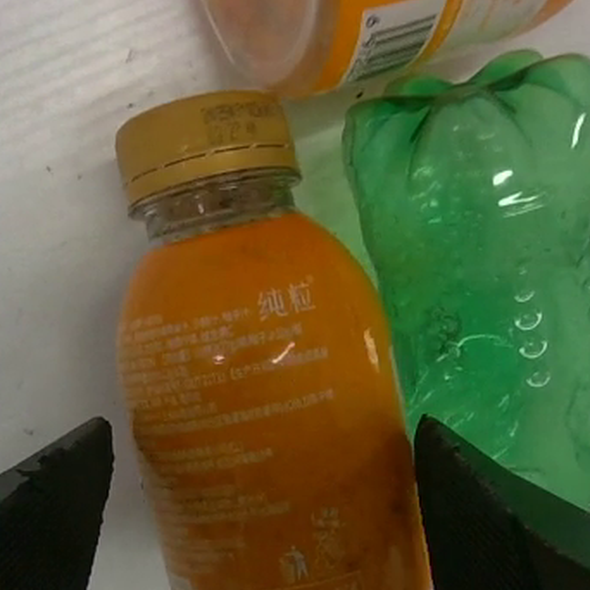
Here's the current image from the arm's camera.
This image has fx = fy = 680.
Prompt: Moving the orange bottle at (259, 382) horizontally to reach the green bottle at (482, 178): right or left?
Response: right

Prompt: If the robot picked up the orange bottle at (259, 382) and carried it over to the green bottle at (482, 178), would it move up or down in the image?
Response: up

